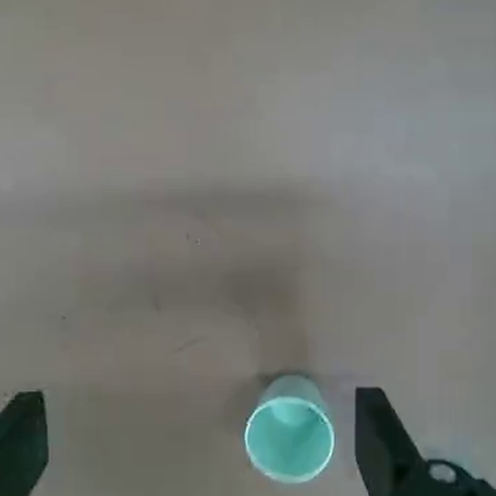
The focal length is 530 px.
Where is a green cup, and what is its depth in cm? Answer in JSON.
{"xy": [288, 431], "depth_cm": 51.6}
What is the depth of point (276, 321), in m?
0.535
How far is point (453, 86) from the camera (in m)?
0.491
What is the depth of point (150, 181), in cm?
54.5
